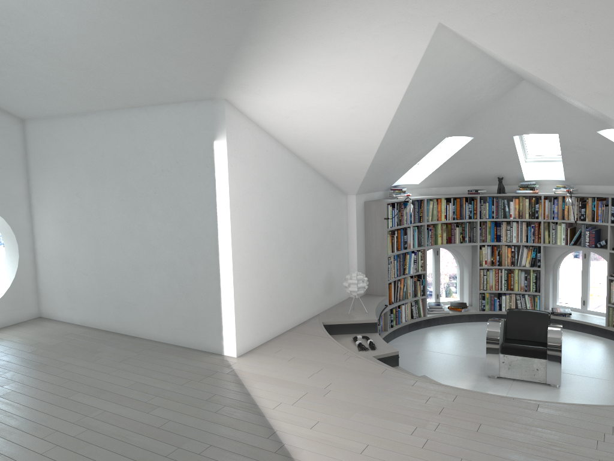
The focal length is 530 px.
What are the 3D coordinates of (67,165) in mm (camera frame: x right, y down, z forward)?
(-2943, -603, 6530)

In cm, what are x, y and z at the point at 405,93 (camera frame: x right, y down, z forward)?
(83, -101, 448)

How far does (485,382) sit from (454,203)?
3007 millimetres

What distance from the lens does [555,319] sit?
321 inches

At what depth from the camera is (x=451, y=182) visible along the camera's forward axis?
336 inches

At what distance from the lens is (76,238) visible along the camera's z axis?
21.6 ft

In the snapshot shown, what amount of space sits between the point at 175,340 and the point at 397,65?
12.4 feet

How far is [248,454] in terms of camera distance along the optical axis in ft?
12.0

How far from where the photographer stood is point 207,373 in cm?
507

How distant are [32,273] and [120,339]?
1873 mm

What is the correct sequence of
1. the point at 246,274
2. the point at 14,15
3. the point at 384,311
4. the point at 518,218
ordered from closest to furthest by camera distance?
the point at 14,15, the point at 246,274, the point at 384,311, the point at 518,218

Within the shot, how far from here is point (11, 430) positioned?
4080mm

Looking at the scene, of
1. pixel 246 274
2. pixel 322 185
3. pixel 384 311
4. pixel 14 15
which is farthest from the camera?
pixel 384 311

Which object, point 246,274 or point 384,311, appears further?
point 384,311

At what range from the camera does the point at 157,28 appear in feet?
13.7

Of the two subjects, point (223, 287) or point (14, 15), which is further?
point (223, 287)

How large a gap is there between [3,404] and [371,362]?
3.30 metres

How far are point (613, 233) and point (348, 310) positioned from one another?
12.9 feet

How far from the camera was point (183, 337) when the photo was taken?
581 cm

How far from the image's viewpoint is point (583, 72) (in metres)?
3.73

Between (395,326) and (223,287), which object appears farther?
(395,326)

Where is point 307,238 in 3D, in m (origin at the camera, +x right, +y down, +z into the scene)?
(0.00, 0.29, 6.60)

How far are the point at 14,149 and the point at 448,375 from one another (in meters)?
6.17
